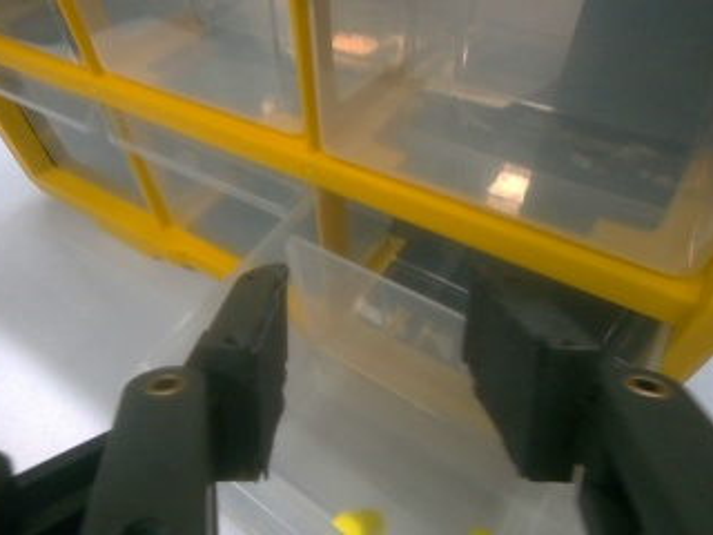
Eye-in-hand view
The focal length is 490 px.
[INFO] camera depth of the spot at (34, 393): 24.1 cm
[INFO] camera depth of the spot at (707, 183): 10.7 cm
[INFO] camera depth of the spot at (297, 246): 16.9 cm
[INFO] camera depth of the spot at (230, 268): 26.2 cm
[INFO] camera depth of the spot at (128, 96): 20.4 cm
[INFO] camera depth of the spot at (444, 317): 15.1 cm
